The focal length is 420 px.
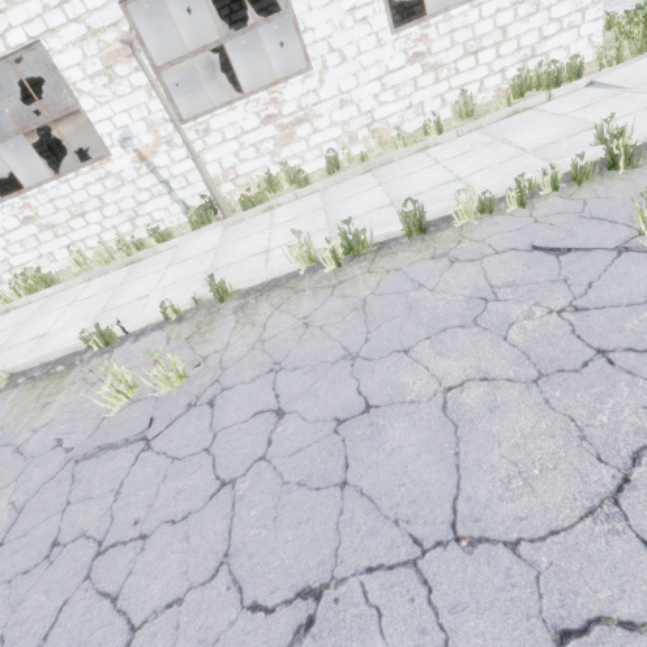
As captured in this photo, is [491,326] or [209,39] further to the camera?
[209,39]

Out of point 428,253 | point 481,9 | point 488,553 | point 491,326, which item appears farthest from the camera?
point 481,9

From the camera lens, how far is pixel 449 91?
8182mm

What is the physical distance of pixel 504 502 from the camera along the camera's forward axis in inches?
86.3

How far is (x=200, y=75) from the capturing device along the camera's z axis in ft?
53.1

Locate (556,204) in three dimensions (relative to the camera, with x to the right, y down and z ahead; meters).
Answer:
(2.52, -1.29, 4.48)

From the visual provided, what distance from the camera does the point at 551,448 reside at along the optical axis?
2.34m

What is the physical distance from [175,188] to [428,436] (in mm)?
8574

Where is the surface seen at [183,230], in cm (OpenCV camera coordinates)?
(-306, -204, 925)

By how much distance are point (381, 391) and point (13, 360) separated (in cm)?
620

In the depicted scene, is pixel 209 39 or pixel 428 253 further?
pixel 209 39

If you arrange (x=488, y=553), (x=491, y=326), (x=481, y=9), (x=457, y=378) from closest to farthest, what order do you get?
1. (x=488, y=553)
2. (x=457, y=378)
3. (x=491, y=326)
4. (x=481, y=9)

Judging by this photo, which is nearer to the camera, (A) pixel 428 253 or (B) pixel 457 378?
(B) pixel 457 378

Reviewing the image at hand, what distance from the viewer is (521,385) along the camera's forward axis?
2.76m

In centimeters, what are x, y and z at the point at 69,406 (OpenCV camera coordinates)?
(-276, 91, 460)

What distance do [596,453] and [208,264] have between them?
19.7ft

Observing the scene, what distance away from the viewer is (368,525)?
7.77 ft

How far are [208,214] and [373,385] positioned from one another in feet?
21.7

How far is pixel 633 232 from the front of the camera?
3.60m

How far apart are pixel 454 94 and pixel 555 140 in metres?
3.60

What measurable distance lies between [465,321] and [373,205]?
342 cm

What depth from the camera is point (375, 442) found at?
2.82 meters

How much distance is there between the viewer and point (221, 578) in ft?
7.99
